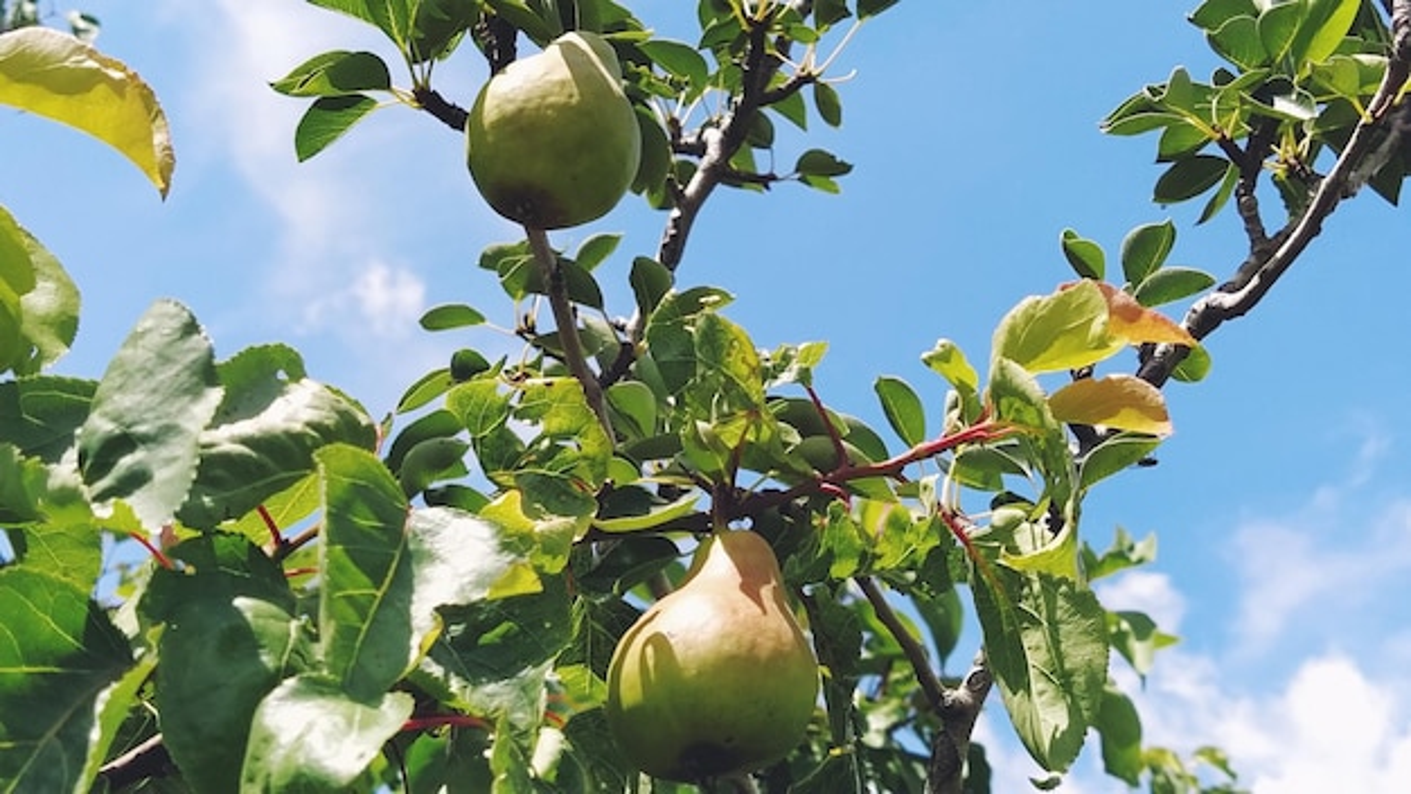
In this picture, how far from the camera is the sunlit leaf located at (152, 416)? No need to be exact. 0.74 metres.
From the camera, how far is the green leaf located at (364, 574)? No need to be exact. 0.73 metres.
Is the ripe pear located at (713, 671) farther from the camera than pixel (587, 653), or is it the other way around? Pixel (587, 653).
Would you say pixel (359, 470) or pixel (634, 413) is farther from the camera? Pixel (634, 413).
